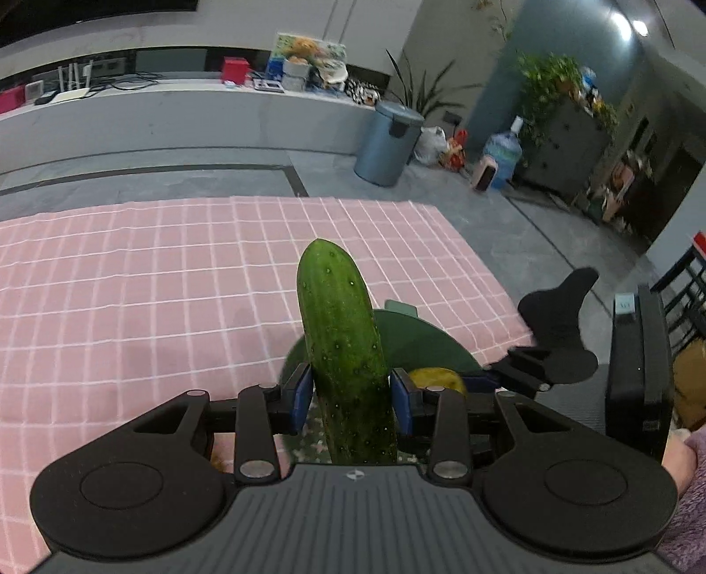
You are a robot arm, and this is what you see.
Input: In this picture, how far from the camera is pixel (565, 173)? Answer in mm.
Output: 2475 mm
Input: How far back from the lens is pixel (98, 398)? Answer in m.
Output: 0.225 m
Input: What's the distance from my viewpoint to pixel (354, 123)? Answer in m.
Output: 1.593 m
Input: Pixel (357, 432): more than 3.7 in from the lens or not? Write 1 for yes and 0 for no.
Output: 1
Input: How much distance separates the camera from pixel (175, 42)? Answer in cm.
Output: 107.1 cm
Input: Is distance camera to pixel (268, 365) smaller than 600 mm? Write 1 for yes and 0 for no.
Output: 1
